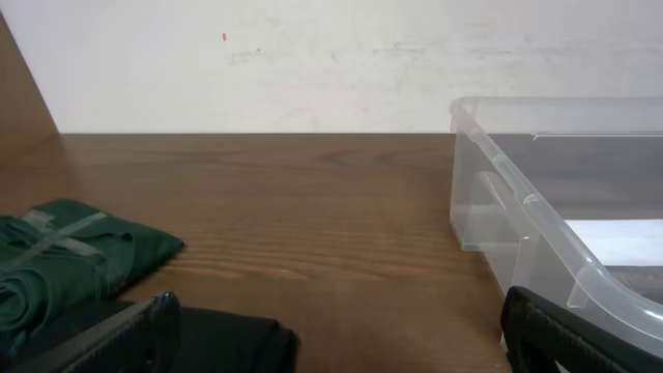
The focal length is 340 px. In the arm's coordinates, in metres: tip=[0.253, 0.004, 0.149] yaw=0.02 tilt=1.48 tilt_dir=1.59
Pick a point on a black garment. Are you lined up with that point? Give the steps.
Black garment: at (233, 343)
Going straight down, the gripper lands: below the image
Offset right in the image ~ -0.064 m
Offset up in the image ~ 0.069 m
Image right, in the arm's axes = (cos(yaw), sin(yaw)) = (cos(0.02), sin(0.02)) = (1.000, 0.020)
Image up, in the arm's axes = (-sin(yaw), cos(yaw)) = (-0.020, 1.000)
Move = offset right * image right + offset up * image up = -0.064 * (1.000, 0.020) + 0.069 * (-0.020, 1.000) = (-0.065, 0.068) m
Goal = tip + move = (0.253, 0.004) + (-0.065, 0.068) = (0.188, 0.072) m
Distance to move = sqrt((-0.065)**2 + 0.068**2) = 0.094 m
Lined up (within 0.02 m)? 0.094 >= 0.02, so no
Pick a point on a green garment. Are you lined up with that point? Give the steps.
Green garment: at (77, 253)
Going straight down, the gripper lands: below the image
Offset right in the image ~ -0.226 m
Offset up in the image ~ 0.157 m
Image right, in the arm's axes = (cos(yaw), sin(yaw)) = (cos(0.02), sin(0.02)) = (1.000, 0.020)
Image up, in the arm's axes = (-sin(yaw), cos(yaw)) = (-0.020, 1.000)
Move = offset right * image right + offset up * image up = -0.226 * (1.000, 0.020) + 0.157 * (-0.020, 1.000) = (-0.229, 0.152) m
Goal = tip + move = (0.253, 0.004) + (-0.229, 0.152) = (0.024, 0.156) m
Distance to move = sqrt((-0.229)**2 + 0.152**2) = 0.275 m
Lined up (within 0.02 m)? 0.275 >= 0.02, so no
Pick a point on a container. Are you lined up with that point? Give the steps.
Container: at (557, 188)
Going straight down, the gripper lands: below the image
Offset right in the image ~ 0.255 m
Offset up in the image ~ 0.258 m
Image right, in the arm's axes = (cos(yaw), sin(yaw)) = (cos(0.02), sin(0.02)) = (1.000, 0.020)
Image up, in the arm's axes = (-sin(yaw), cos(yaw)) = (-0.020, 1.000)
Move = offset right * image right + offset up * image up = 0.255 * (1.000, 0.020) + 0.258 * (-0.020, 1.000) = (0.250, 0.263) m
Goal = tip + move = (0.253, 0.004) + (0.250, 0.263) = (0.503, 0.267) m
Distance to move = sqrt(0.250**2 + 0.263**2) = 0.363 m
Lined up (within 0.02 m)? 0.363 >= 0.02, so no
